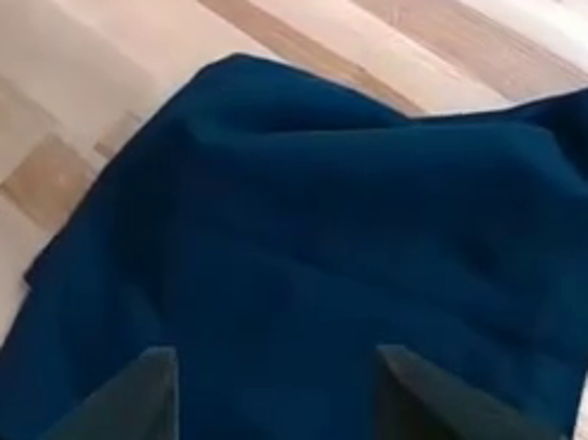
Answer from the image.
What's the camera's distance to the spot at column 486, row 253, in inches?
about 12.5 in
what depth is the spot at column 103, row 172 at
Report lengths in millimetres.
about 343 mm
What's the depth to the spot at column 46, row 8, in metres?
about 0.383 m
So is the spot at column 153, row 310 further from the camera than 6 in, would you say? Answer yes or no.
yes
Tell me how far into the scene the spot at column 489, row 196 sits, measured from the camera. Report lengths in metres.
about 0.313 m
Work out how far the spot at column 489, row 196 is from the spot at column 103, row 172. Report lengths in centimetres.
about 16.4 cm
